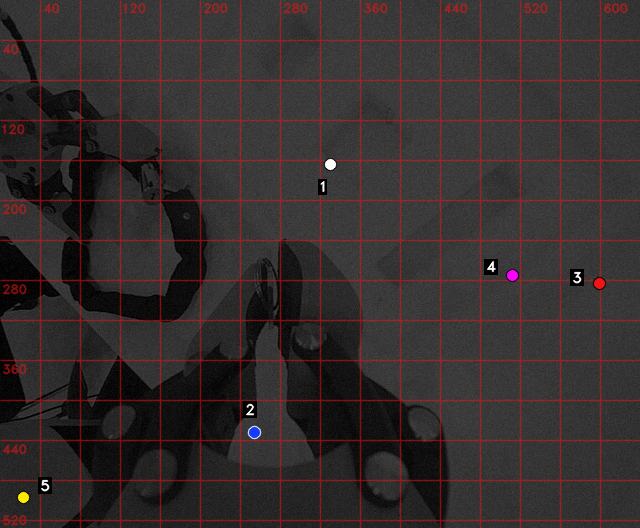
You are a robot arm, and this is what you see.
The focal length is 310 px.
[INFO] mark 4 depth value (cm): 20.0
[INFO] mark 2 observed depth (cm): 29.9
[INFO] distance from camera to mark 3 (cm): 21.0
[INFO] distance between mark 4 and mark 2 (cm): 26.7
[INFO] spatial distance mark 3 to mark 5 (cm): 58.7
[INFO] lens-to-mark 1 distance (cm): 22.1
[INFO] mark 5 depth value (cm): 28.7
